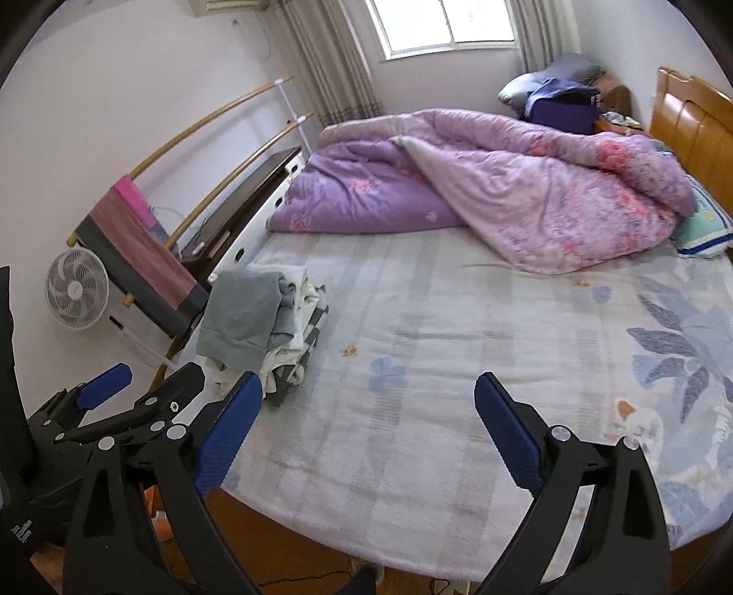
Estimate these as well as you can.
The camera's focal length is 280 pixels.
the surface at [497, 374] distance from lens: 536 millimetres
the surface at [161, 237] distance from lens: 1261 millimetres
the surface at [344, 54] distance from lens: 2173 millimetres
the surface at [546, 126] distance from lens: 1401 millimetres
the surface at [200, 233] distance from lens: 1710 millimetres
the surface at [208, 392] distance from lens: 698 millimetres
